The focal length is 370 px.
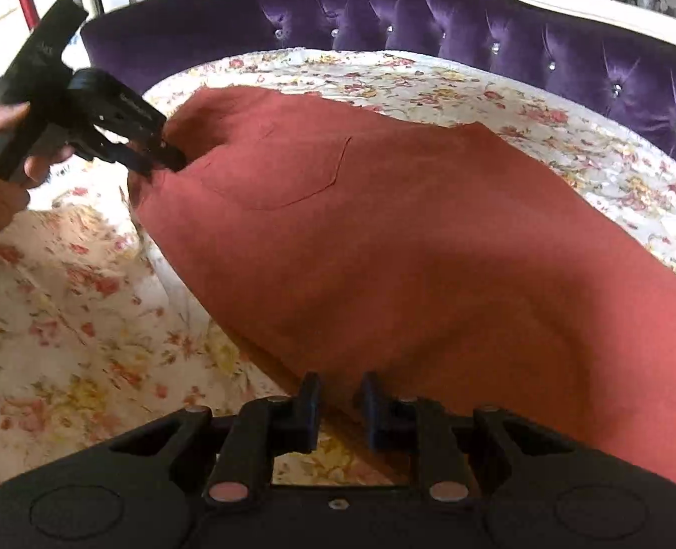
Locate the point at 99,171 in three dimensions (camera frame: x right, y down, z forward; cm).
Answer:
(-34.2, -15.4, 44.7)

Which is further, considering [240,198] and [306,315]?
[240,198]

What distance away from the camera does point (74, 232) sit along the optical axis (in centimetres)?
31.5

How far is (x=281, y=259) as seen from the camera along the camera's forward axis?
209 millimetres

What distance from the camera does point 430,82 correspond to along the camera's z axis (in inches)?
17.07

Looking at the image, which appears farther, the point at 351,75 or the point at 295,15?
the point at 295,15

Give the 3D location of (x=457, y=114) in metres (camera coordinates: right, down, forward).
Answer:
(0.123, -0.168, 0.351)

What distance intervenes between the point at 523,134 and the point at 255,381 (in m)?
0.329

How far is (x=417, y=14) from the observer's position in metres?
0.502

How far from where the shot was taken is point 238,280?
0.206 meters

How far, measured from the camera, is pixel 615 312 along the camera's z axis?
0.161m

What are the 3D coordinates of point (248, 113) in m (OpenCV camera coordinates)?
(-0.086, -0.157, 0.333)

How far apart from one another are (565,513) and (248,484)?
0.054 m

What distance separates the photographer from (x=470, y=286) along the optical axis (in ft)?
0.586

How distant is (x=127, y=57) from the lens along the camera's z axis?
49.5cm

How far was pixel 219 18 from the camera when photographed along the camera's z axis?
0.554m

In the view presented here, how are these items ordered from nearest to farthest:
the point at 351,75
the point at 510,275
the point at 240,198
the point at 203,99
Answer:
the point at 510,275, the point at 240,198, the point at 203,99, the point at 351,75

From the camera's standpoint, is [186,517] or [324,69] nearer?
[186,517]

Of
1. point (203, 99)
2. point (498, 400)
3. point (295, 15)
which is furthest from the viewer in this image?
point (295, 15)

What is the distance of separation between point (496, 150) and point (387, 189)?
9.8cm

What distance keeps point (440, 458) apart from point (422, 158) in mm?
224

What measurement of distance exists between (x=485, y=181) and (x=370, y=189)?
0.077m

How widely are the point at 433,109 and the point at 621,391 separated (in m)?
0.322
